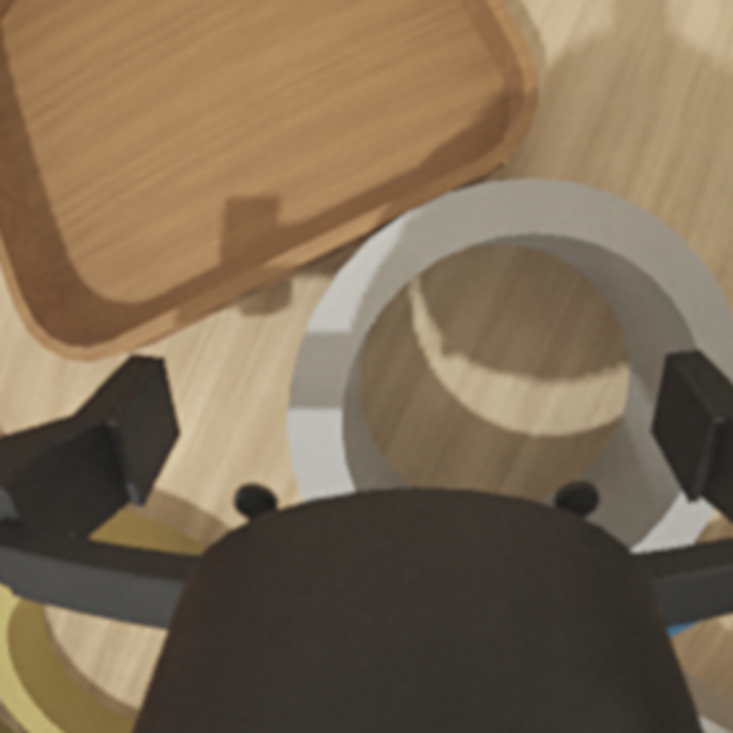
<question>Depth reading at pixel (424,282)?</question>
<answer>16.2 cm</answer>
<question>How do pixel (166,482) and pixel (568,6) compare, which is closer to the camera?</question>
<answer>Pixel (568,6)</answer>
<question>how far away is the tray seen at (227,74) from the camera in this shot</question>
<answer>15.4 cm</answer>
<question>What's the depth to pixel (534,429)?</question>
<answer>16.7 cm</answer>
